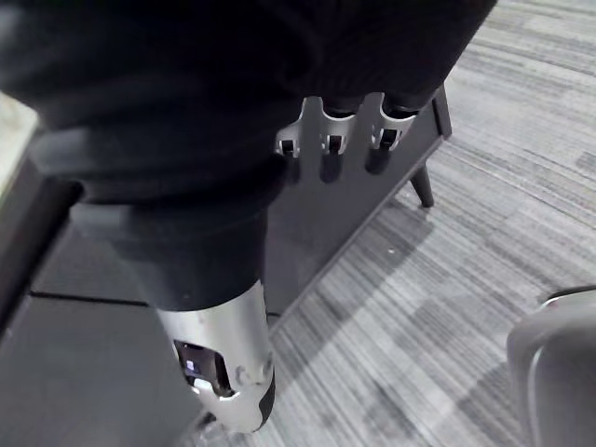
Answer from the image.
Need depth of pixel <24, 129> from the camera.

158 millimeters

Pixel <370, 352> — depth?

627 millimeters

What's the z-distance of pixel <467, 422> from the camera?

503 millimeters

